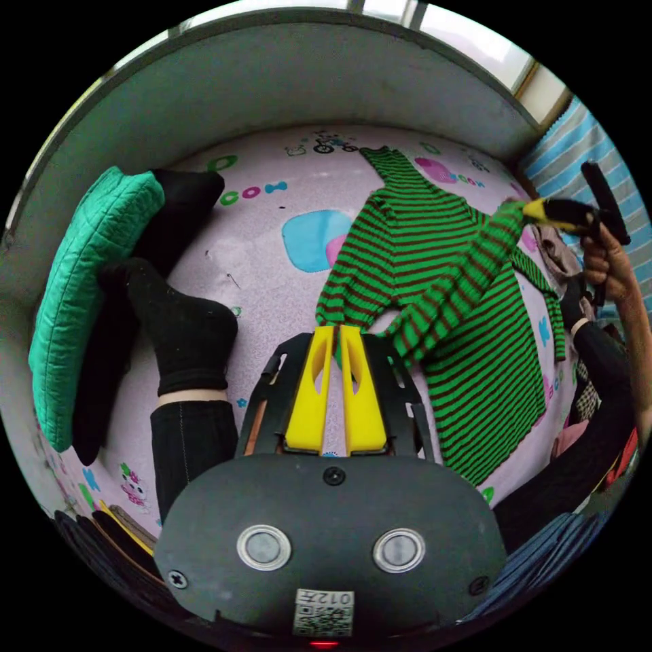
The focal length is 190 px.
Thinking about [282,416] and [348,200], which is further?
[348,200]

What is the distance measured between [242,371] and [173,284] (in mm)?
203

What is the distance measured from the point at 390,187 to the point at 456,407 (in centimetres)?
43.9

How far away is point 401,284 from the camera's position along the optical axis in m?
0.285

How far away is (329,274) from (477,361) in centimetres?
29.7

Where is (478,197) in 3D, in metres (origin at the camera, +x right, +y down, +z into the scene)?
(0.455, -0.408, 0.382)

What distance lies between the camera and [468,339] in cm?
28.0

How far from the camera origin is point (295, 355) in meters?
0.099

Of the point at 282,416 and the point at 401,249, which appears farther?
the point at 401,249

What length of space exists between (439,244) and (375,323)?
0.706 feet

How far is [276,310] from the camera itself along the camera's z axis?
0.270 metres

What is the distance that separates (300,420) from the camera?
7.0cm

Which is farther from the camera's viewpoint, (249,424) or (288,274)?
(288,274)

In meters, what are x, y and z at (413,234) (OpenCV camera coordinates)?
(0.159, -0.181, 0.309)

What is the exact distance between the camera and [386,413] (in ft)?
0.233

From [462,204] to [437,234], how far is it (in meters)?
0.163

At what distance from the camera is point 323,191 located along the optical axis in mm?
321

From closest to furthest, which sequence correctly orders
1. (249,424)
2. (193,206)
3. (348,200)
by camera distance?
1. (249,424)
2. (193,206)
3. (348,200)

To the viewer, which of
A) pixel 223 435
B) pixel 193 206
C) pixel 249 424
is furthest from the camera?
pixel 193 206

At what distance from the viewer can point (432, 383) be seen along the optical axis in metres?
0.262

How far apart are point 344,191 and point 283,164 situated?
0.551 ft

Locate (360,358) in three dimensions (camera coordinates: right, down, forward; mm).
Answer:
(16, 14, 98)

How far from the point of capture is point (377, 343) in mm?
107
